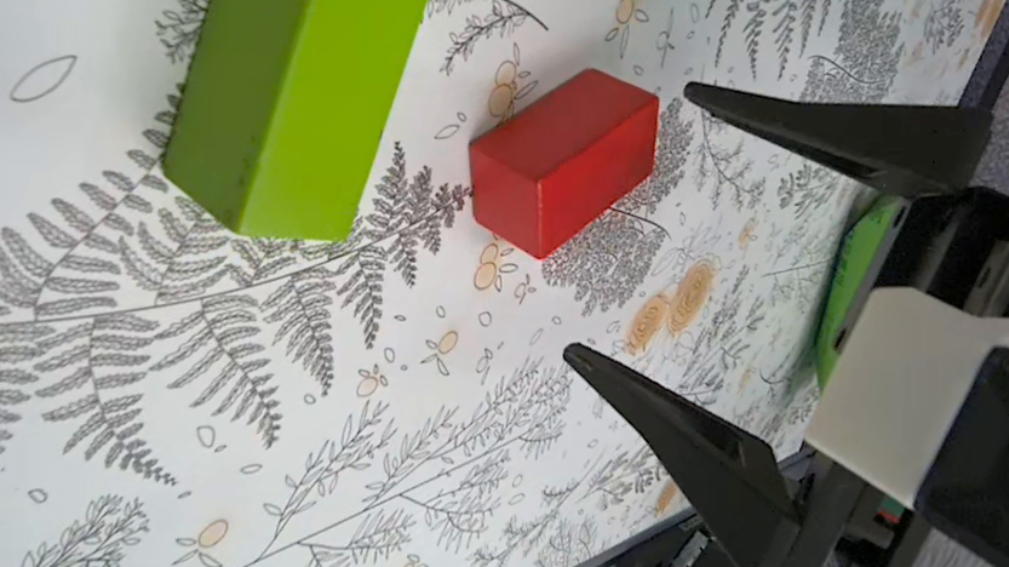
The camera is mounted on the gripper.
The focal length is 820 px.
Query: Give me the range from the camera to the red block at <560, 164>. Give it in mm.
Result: 233 mm
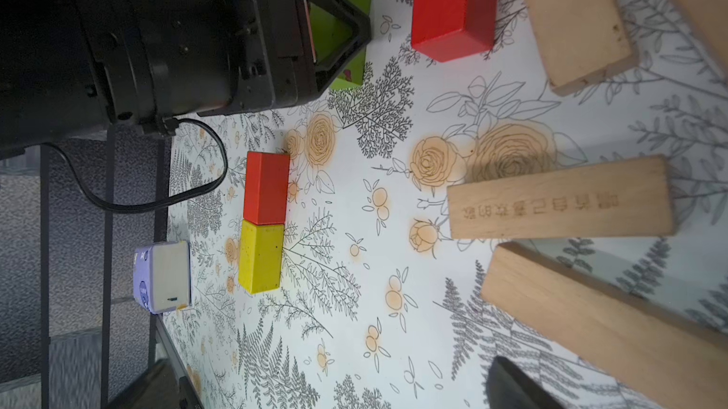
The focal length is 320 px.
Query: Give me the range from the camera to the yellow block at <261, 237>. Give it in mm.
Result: 287 mm
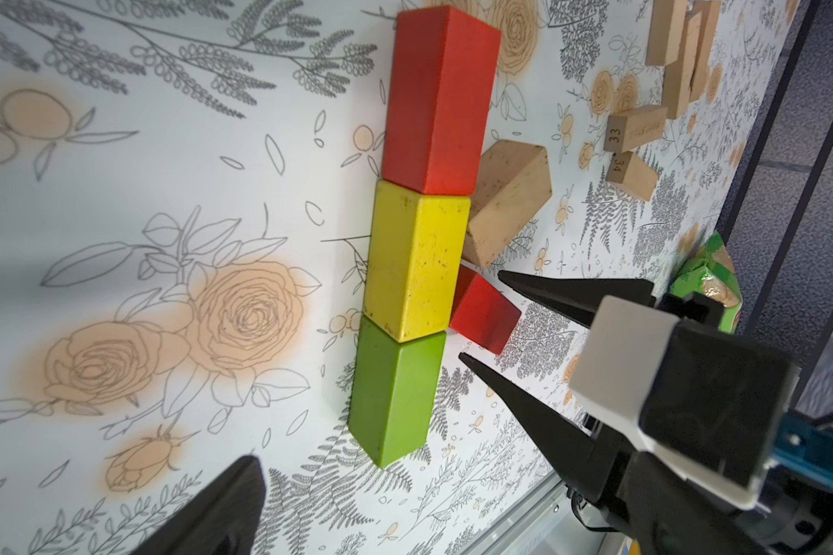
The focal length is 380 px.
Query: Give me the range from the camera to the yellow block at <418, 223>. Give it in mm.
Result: 144 mm
